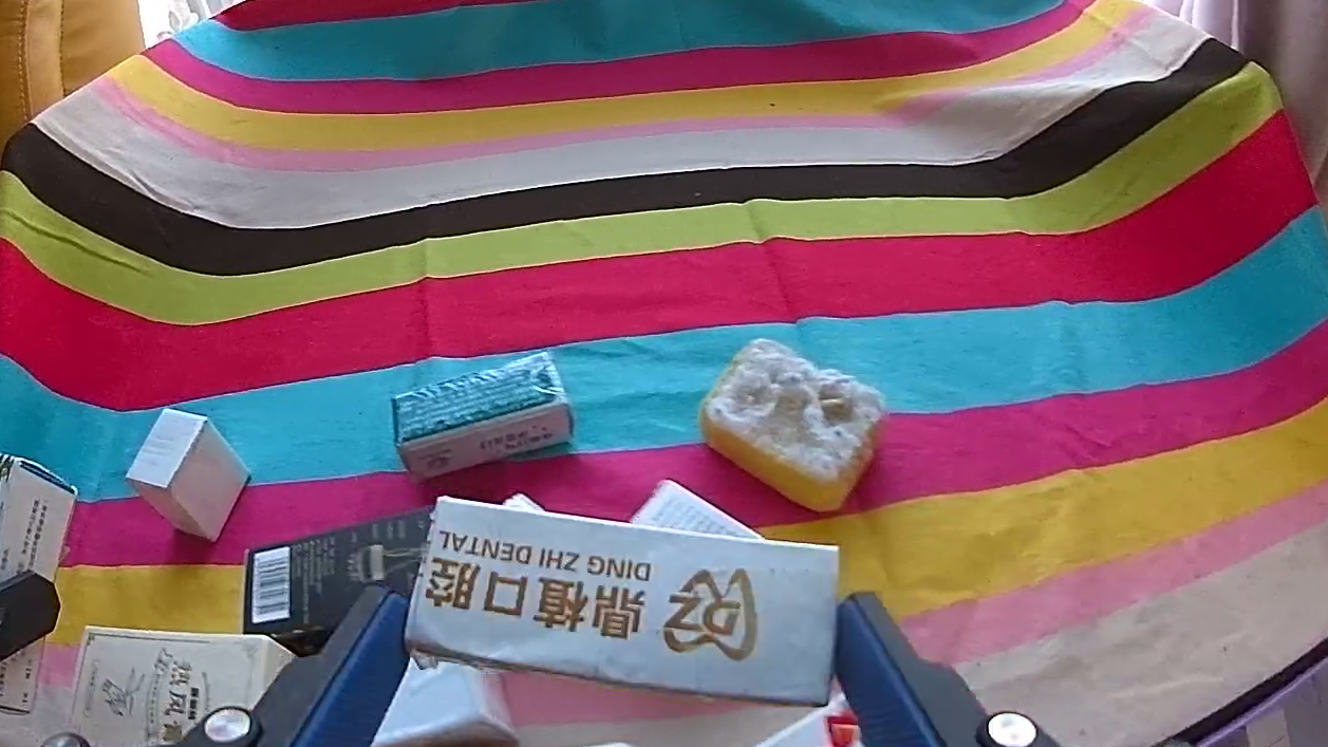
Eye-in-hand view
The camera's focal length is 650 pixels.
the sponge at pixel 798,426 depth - 0.231 meters
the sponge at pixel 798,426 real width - 0.064 meters
